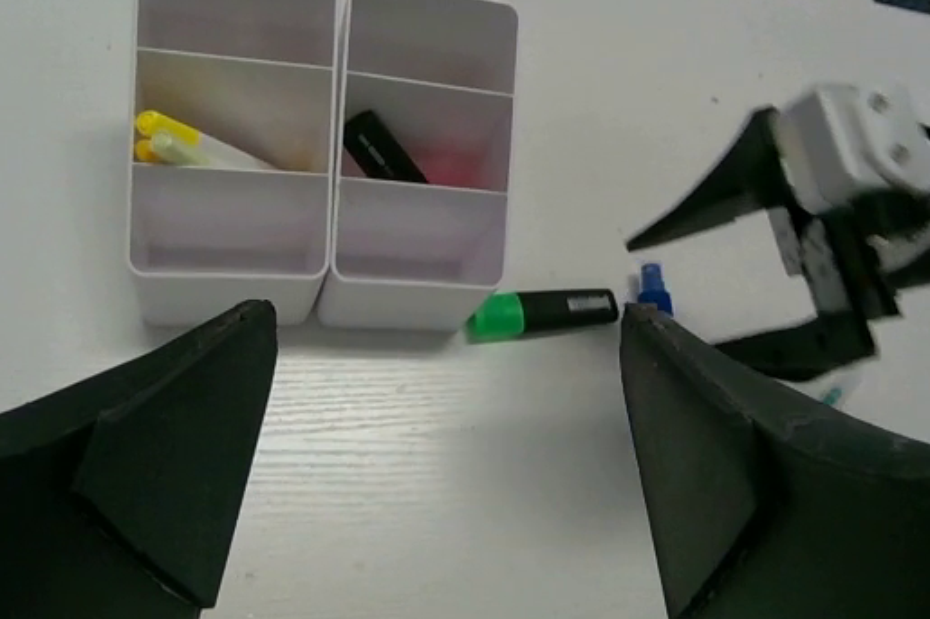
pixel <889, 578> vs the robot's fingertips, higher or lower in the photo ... Lower
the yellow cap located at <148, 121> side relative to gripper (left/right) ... Left
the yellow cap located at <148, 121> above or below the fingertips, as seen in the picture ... Above
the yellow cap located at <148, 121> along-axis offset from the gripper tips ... 6.7 inches
